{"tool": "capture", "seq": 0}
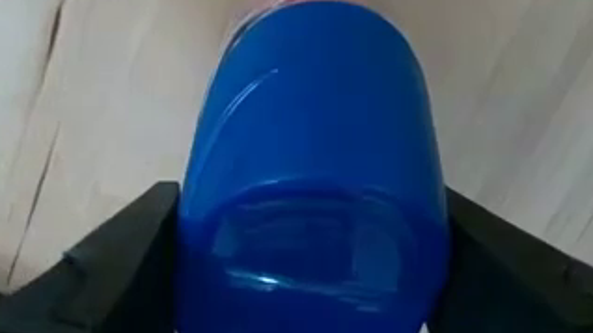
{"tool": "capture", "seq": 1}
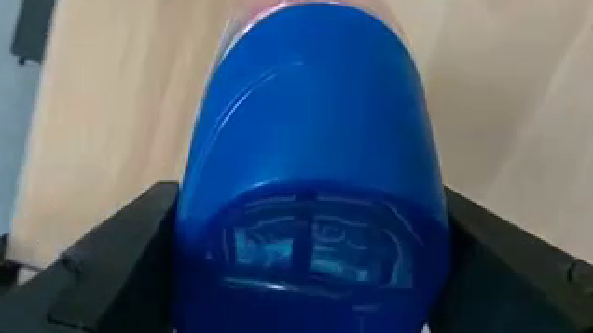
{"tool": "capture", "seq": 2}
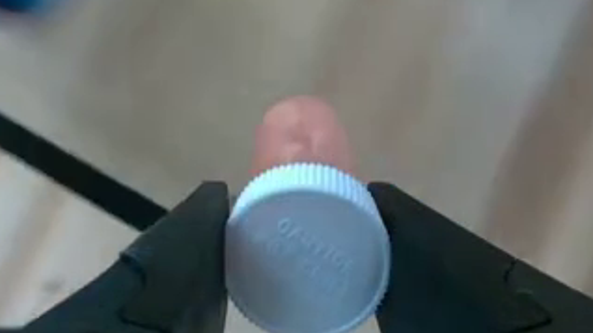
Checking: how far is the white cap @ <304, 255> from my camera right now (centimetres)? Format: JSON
{"estimate_cm": 9.4}

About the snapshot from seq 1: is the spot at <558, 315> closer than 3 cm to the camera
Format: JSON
{"estimate": false}

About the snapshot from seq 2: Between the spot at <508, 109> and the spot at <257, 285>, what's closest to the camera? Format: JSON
{"estimate": "spot at <257, 285>"}

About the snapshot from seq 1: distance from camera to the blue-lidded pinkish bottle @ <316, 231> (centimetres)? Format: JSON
{"estimate_cm": 8.3}

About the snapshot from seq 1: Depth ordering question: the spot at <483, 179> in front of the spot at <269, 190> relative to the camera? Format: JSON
{"estimate": false}

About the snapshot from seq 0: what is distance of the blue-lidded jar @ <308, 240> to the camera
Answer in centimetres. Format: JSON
{"estimate_cm": 8.2}

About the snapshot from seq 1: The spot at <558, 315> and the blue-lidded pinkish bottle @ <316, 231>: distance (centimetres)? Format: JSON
{"estimate_cm": 3.1}

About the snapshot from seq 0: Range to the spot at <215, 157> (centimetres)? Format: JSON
{"estimate_cm": 8.7}

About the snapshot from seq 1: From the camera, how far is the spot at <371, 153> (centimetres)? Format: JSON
{"estimate_cm": 8.4}

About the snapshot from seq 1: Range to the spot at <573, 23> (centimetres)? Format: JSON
{"estimate_cm": 17.4}

